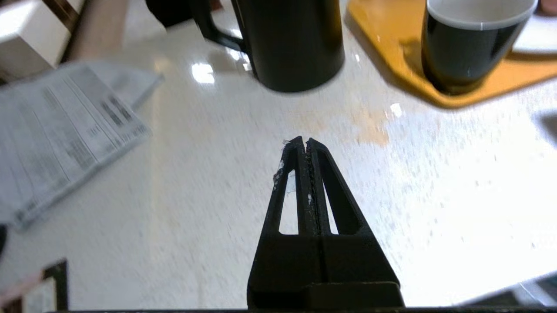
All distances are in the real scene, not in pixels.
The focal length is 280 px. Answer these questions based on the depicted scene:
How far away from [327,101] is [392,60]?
9.6 centimetres

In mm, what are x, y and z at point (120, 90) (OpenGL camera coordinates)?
(-268, 118, -475)

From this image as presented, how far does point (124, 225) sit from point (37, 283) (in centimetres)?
10.9

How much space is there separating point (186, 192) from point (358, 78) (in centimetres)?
27.6

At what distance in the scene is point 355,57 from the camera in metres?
0.415

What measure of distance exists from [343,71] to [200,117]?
21.8 centimetres

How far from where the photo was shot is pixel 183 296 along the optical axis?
28.0cm

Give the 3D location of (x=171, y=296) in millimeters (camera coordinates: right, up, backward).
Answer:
(-109, -139, -283)

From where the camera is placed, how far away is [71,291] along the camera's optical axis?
31.2cm

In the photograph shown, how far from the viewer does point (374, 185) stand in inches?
11.72

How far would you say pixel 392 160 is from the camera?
1.012 ft

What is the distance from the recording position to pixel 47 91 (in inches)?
20.87

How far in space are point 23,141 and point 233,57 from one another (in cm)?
38.1

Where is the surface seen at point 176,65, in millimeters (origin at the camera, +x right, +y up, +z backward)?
(-182, 169, -500)

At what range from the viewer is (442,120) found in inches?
12.68

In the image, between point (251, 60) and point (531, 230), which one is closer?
point (531, 230)

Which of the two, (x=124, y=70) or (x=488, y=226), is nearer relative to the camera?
(x=488, y=226)

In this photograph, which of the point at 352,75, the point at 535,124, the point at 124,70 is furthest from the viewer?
the point at 124,70

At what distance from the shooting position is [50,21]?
2.027 m

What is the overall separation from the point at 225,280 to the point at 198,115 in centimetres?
24.3

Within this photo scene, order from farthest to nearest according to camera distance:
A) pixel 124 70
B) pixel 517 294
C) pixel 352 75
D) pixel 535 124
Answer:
pixel 124 70 > pixel 352 75 > pixel 535 124 > pixel 517 294

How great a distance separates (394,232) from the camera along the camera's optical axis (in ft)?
0.877

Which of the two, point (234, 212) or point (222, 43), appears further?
point (222, 43)
